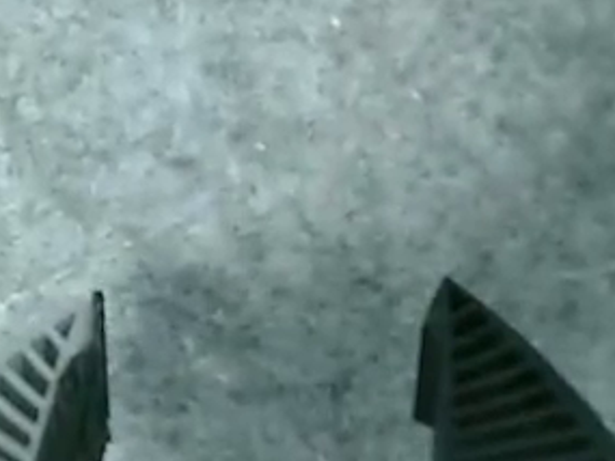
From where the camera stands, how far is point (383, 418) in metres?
0.133

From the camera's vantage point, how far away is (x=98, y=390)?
0.369 feet

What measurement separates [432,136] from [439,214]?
0.40 inches

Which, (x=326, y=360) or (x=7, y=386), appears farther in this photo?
(x=326, y=360)

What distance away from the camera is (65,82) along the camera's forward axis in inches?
4.62

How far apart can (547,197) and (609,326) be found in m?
0.019

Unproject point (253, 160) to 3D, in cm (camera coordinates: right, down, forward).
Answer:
(-0.7, -0.9, 12.2)

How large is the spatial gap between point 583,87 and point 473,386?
0.134 feet

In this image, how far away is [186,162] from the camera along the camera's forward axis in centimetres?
12.1

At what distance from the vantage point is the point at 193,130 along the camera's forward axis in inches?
4.72

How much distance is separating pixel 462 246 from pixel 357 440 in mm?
30

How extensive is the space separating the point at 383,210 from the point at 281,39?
25mm

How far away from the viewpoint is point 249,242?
0.409ft

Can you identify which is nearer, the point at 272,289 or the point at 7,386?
the point at 7,386

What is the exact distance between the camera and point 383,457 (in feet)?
0.441

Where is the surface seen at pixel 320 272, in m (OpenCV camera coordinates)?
(0.002, 0.005, 0.126)

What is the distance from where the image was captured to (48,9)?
11.5 cm

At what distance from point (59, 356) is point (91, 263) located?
0.071 feet

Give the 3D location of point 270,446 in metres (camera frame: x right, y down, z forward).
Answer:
(-0.005, 0.029, 0.133)

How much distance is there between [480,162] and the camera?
0.123 metres
